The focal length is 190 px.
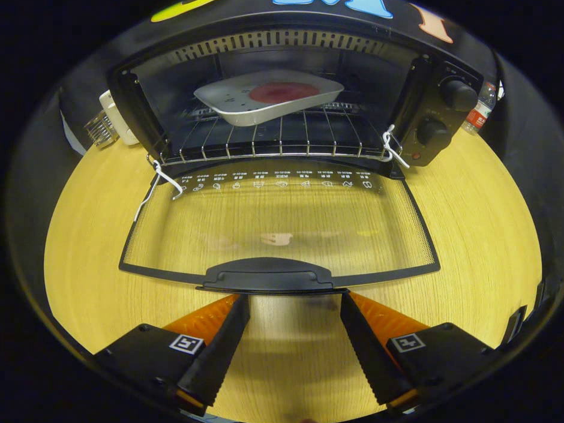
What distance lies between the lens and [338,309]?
0.134 meters

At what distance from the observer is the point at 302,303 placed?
14.1 centimetres

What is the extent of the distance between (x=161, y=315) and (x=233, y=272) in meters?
0.114

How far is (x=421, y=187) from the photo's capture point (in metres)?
0.196

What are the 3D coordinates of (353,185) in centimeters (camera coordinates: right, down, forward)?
(7.7, -3.3, 19.7)

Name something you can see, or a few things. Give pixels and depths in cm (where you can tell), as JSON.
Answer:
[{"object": "white plug block", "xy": [113, 113]}, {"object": "white tray", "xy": [235, 110]}, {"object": "plastic bottle", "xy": [479, 110]}, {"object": "black toaster oven", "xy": [437, 110], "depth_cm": 10.6}, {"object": "wooden table", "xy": [485, 236]}, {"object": "wire rack", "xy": [269, 143]}]

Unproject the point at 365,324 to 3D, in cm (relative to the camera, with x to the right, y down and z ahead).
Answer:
(4.5, 7.3, 8.2)

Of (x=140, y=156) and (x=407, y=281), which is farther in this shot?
(x=140, y=156)

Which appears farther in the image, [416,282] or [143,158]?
[143,158]

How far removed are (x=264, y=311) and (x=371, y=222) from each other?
136 millimetres

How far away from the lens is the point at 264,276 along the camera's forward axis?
11.3 centimetres

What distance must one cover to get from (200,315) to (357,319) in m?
0.098

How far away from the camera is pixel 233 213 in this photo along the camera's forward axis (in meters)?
0.183

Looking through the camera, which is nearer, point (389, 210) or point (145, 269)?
point (145, 269)

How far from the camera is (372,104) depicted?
172 mm

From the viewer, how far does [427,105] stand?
4.20 inches

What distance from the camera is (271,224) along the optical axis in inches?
6.94
